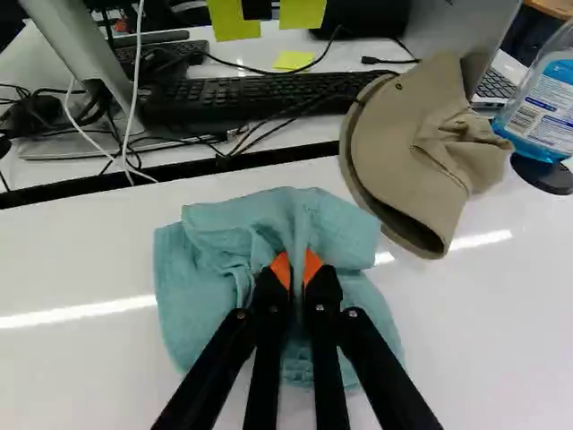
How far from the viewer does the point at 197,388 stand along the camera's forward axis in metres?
0.087

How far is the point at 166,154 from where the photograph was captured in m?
0.304

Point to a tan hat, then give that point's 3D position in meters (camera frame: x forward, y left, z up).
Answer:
(407, 153), at (0.278, -0.148, 0.091)

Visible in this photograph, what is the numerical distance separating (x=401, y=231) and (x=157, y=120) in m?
0.365

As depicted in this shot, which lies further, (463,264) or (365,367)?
(463,264)

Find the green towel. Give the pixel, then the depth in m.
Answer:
(193, 269), 0.182 m

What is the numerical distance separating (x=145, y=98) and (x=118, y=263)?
0.247 metres

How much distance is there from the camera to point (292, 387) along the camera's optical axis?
16.3 centimetres

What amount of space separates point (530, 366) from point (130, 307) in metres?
0.349

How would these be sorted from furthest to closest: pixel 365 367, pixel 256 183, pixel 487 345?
pixel 256 183 → pixel 487 345 → pixel 365 367

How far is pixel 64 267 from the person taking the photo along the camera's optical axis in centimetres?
21.4

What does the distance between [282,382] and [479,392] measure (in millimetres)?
153

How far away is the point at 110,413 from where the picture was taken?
15.1 centimetres

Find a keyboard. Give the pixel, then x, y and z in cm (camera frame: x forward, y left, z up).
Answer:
(255,95), at (33.0, 6.0, 19.8)

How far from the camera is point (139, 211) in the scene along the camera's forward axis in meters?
0.254

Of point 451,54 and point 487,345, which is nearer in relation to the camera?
point 487,345

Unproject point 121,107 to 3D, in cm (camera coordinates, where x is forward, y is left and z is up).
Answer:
(28.8, 23.8, 15.8)

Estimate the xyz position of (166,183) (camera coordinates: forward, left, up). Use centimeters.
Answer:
(28.1, 16.8, 5.3)

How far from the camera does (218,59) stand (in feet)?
1.526

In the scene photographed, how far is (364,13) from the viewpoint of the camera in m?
0.497
